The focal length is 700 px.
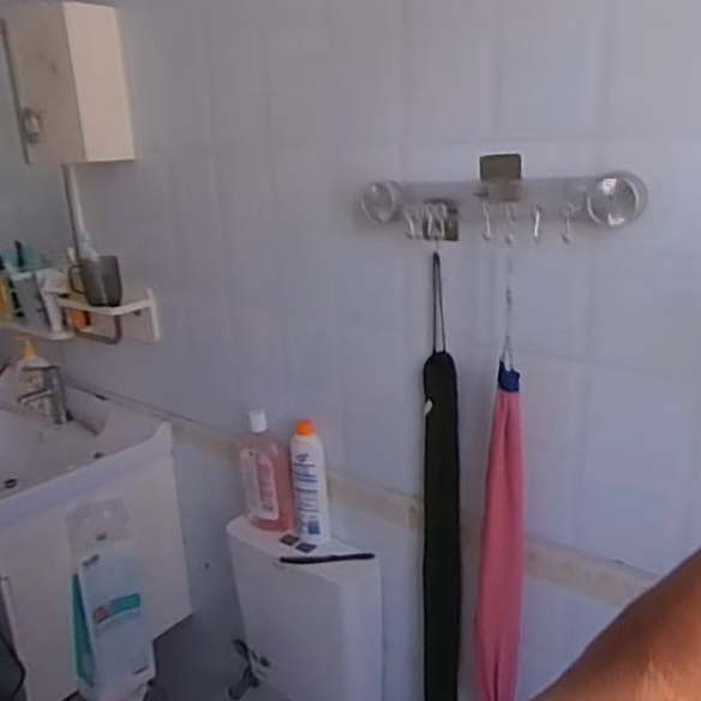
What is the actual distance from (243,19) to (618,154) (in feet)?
2.296

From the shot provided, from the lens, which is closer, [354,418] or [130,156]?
[354,418]

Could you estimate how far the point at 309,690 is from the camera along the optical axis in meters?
1.423

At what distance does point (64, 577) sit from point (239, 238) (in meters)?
0.837

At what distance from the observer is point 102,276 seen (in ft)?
5.004

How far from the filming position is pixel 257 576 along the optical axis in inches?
56.46

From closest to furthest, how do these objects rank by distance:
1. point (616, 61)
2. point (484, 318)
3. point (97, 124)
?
point (616, 61) < point (484, 318) < point (97, 124)

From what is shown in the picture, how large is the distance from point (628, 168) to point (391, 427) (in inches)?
22.56

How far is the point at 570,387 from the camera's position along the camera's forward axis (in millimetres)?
957

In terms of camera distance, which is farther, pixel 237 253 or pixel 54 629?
pixel 54 629

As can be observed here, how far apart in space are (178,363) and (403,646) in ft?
2.528

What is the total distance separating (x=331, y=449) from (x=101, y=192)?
78.5cm

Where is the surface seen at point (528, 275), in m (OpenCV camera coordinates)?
(0.240, -0.101, 0.938)

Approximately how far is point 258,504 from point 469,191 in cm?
75.9

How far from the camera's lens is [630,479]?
0.935 m

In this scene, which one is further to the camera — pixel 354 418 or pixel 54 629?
pixel 54 629

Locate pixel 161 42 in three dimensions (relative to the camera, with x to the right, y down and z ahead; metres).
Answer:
(-0.365, -0.594, 1.344)

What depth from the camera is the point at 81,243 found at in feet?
5.211

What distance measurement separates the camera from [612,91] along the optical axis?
2.782ft

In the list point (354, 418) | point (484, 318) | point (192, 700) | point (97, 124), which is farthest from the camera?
point (192, 700)

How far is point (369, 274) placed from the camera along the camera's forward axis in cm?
115.5

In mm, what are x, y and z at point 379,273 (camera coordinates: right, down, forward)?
(48, -127, 1140)

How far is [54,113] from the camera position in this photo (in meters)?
1.436
